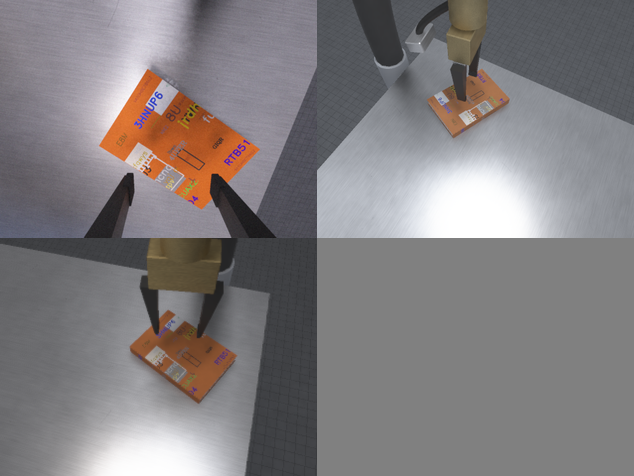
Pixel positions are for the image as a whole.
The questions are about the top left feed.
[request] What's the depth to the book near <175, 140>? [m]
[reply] 0.196 m.
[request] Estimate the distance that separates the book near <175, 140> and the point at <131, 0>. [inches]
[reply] 7.1 in.
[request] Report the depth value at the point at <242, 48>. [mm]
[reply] 185 mm.
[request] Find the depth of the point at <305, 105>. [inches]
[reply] 40.0 in.
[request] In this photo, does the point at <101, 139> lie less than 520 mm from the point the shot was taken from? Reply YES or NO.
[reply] YES.
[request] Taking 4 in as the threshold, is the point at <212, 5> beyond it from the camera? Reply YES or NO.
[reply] YES.
